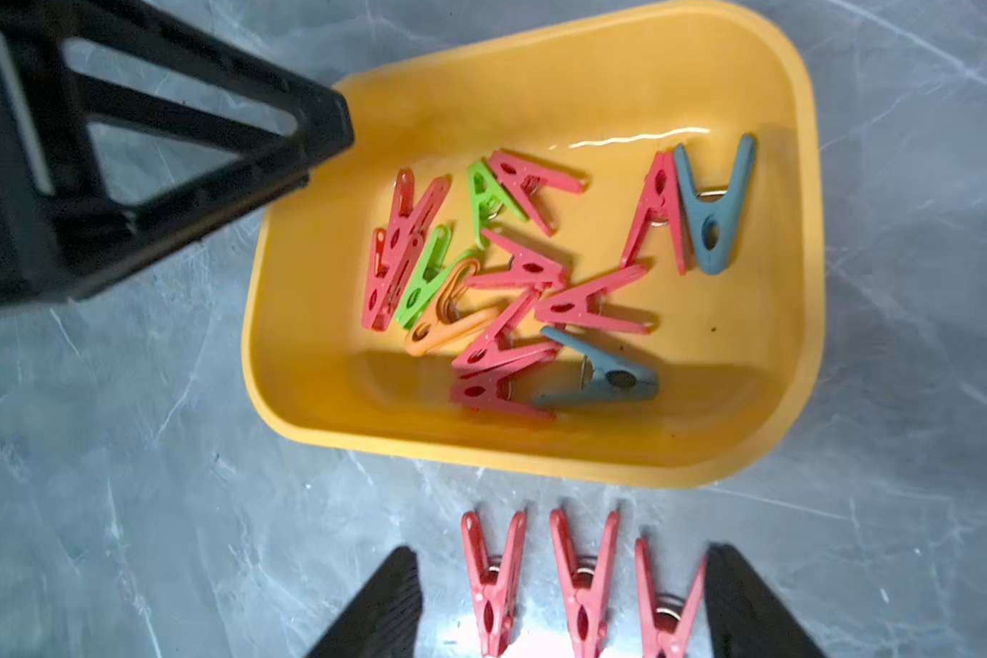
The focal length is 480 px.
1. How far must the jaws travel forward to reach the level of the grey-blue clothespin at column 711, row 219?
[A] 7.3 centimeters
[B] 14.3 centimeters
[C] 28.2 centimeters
B
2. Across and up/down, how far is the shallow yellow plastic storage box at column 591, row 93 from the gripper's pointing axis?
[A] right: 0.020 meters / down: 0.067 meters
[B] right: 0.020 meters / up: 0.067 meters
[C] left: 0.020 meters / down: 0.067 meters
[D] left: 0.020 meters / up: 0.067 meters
B
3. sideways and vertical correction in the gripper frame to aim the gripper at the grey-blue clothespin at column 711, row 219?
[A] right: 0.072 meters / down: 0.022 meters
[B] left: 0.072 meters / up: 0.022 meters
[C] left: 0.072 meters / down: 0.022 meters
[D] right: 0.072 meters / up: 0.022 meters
D
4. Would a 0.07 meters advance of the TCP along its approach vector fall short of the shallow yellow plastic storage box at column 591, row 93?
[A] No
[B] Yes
B
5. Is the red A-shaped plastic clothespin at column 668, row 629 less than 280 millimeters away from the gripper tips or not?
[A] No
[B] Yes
B
